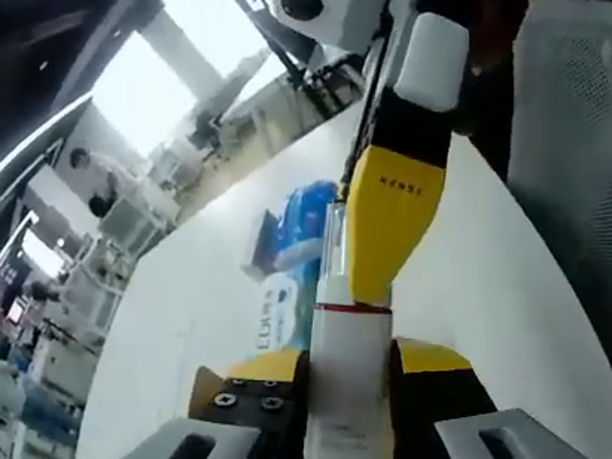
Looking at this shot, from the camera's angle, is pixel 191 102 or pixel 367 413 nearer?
pixel 367 413

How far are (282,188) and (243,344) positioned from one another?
0.358 m

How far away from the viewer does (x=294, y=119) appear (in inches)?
91.06

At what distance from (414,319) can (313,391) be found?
0.729 ft

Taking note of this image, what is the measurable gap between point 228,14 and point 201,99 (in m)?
1.480

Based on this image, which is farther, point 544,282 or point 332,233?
point 544,282

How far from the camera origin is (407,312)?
0.999 ft

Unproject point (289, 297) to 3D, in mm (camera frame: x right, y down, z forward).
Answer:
(-18, 71, 327)

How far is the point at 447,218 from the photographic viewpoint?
34.4 cm

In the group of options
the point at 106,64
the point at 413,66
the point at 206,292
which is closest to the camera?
the point at 413,66

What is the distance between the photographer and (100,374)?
0.739 metres

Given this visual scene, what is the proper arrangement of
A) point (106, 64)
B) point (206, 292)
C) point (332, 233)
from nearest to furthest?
1. point (332, 233)
2. point (206, 292)
3. point (106, 64)

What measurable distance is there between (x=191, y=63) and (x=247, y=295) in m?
5.069

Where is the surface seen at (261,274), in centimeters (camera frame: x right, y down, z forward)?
(-6.5, 6.5, 45.1)

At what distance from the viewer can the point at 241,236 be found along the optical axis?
2.168ft

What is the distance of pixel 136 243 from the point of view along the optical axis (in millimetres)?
2698

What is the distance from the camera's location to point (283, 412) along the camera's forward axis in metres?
0.070

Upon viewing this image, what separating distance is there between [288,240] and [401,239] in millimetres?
324

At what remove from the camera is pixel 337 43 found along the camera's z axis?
15.1 cm

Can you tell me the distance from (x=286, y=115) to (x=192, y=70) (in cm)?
323.1

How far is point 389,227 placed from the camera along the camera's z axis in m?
0.100

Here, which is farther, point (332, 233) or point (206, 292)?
point (206, 292)

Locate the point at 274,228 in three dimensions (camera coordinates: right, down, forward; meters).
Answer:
(-0.050, -0.001, 0.505)
